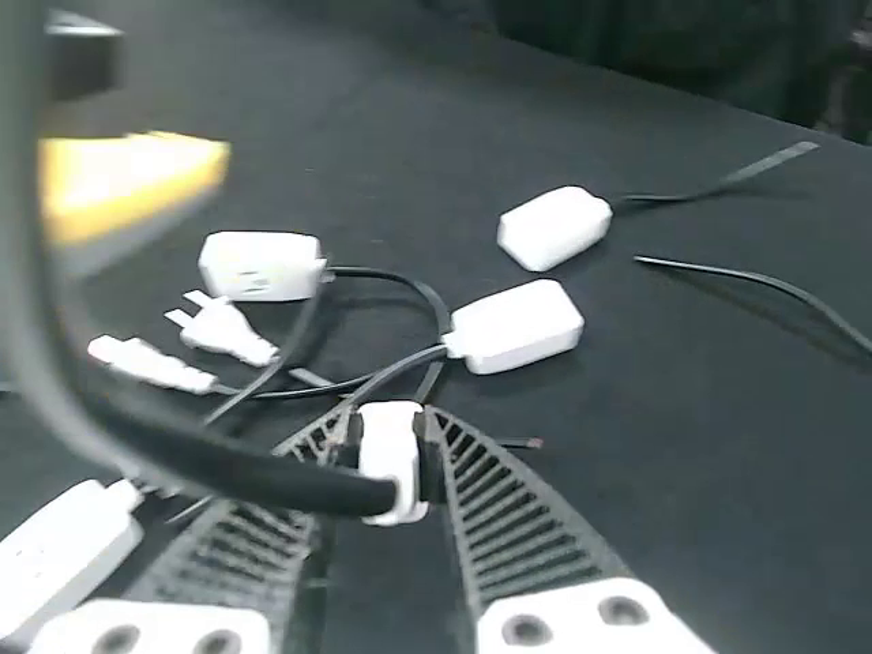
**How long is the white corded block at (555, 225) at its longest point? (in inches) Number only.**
2.1

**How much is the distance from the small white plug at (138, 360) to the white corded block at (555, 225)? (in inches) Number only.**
7.8

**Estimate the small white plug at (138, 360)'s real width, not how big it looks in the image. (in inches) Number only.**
0.6

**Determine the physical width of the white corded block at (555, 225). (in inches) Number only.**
1.3

